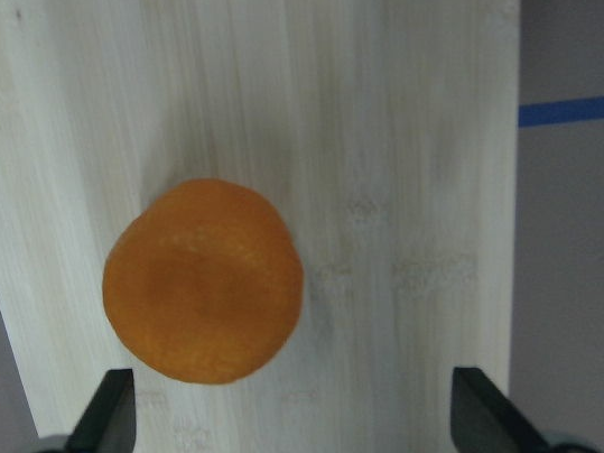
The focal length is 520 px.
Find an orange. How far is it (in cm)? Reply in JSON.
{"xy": [204, 271], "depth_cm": 16.8}
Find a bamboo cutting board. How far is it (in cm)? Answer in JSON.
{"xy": [321, 66], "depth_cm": 21.0}
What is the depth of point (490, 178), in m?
0.22
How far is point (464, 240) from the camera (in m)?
0.23
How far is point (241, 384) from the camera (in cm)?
25.8
